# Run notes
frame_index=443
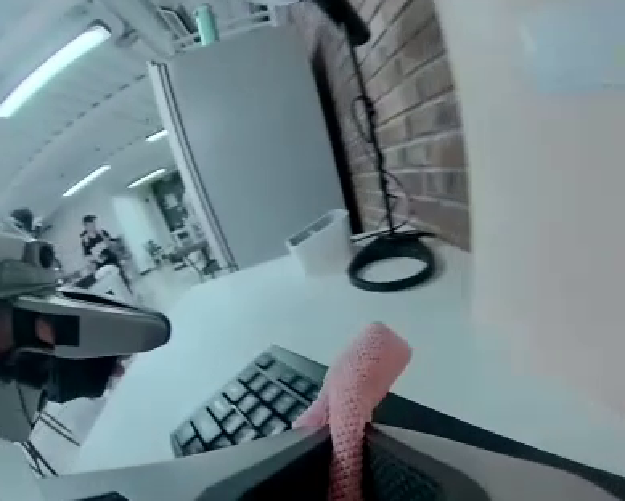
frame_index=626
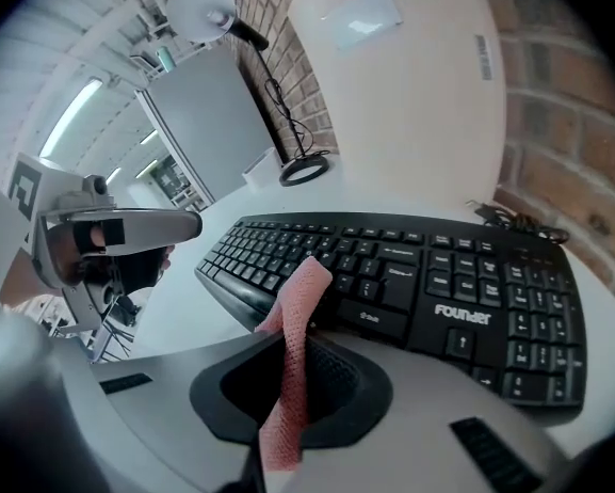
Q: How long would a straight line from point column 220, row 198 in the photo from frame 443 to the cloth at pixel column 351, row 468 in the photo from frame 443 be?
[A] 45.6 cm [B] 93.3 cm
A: [B]
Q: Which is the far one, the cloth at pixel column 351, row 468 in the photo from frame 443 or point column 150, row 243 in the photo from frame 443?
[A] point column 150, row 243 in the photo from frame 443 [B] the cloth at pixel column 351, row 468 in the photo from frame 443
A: [A]
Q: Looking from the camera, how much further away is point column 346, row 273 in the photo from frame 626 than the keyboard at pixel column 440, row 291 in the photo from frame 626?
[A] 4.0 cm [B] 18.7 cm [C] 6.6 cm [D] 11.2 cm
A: [A]
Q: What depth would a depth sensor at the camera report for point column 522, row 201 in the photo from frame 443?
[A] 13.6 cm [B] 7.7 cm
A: [A]
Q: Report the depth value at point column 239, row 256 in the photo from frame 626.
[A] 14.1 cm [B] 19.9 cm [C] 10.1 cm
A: [B]
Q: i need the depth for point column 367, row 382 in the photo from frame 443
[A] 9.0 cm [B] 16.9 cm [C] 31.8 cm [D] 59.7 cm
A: [A]
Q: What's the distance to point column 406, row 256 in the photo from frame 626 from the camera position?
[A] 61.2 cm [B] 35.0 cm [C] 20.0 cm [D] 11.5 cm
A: [D]
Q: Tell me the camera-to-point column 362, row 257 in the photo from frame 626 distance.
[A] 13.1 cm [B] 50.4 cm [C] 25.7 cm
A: [A]
